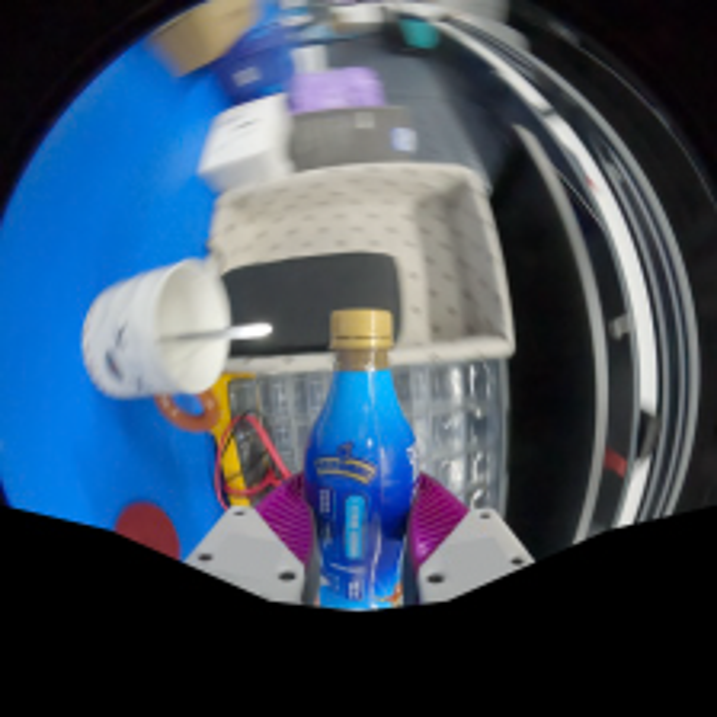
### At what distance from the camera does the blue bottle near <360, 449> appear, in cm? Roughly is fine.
10 centimetres.

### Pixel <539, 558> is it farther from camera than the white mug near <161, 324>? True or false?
True.

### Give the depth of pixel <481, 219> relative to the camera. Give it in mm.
289 millimetres.

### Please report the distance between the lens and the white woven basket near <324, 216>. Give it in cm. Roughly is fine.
38 centimetres.

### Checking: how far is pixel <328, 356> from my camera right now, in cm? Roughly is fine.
28 centimetres.

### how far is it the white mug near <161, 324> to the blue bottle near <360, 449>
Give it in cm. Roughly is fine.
16 centimetres.

